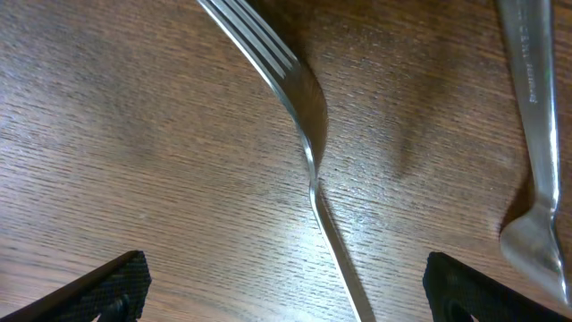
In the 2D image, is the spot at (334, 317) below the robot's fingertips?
yes

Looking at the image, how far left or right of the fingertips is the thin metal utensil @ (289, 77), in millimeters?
right 2

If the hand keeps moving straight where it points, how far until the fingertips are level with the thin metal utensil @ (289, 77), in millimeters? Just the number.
22

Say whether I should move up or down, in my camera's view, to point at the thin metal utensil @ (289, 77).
up

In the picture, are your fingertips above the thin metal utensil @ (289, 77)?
no

